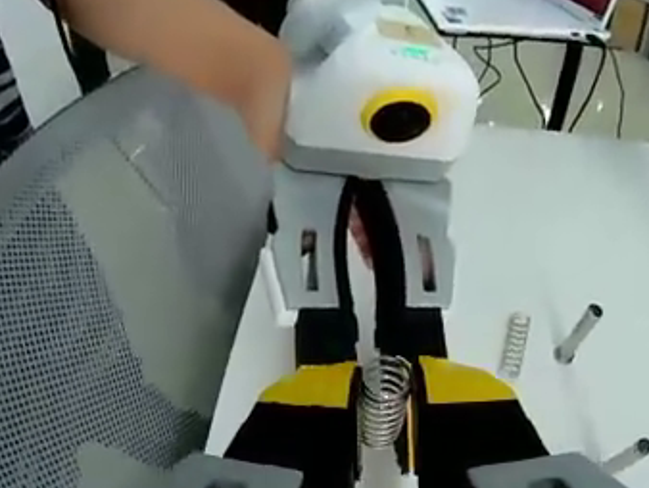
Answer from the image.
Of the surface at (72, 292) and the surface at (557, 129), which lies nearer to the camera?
surface at (72, 292)

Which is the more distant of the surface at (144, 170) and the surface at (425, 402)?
surface at (144, 170)

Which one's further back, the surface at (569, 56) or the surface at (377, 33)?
surface at (569, 56)

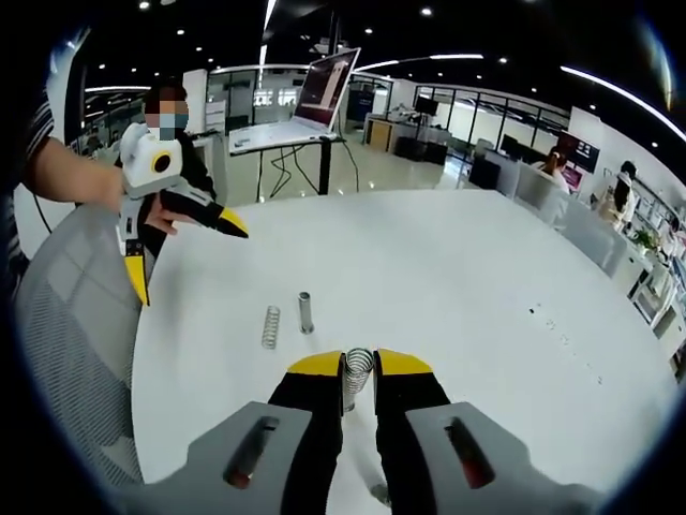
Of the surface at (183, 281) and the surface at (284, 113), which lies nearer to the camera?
surface at (183, 281)

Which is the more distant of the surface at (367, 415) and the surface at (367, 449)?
surface at (367, 415)

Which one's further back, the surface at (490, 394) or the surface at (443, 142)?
surface at (443, 142)

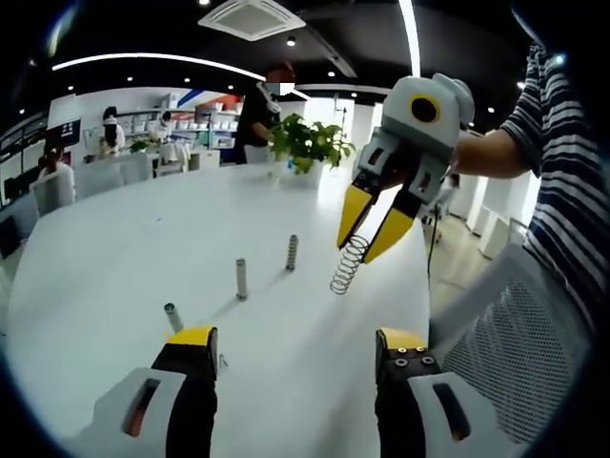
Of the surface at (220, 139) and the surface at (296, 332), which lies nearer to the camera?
surface at (296, 332)

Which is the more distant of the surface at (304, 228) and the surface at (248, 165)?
surface at (248, 165)

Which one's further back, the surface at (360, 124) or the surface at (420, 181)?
surface at (360, 124)

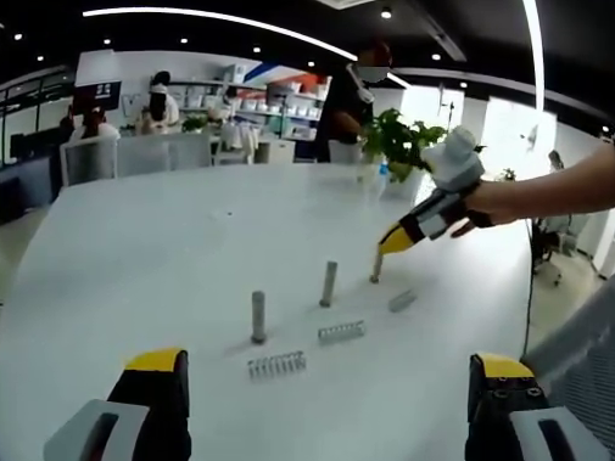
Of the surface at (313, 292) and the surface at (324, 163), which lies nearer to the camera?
surface at (313, 292)

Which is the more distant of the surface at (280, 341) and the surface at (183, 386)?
surface at (280, 341)

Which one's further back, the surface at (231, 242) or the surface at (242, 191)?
surface at (242, 191)

